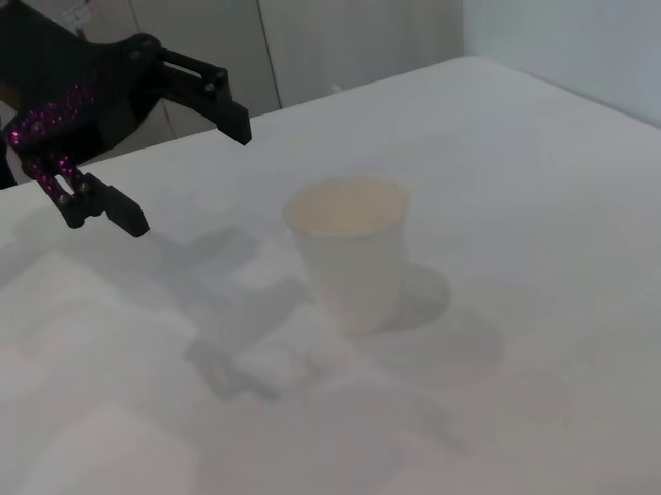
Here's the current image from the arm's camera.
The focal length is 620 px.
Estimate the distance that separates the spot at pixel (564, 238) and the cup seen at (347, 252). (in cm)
Approx. 18.6 centimeters.
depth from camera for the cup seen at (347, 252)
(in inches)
Approx. 13.6 inches.
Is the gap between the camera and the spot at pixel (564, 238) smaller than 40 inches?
Yes.
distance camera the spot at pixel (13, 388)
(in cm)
Approx. 39.2 centimeters.
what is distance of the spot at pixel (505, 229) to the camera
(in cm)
Approx. 46.5 centimeters.
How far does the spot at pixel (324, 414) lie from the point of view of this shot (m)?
Approx. 0.343 meters.
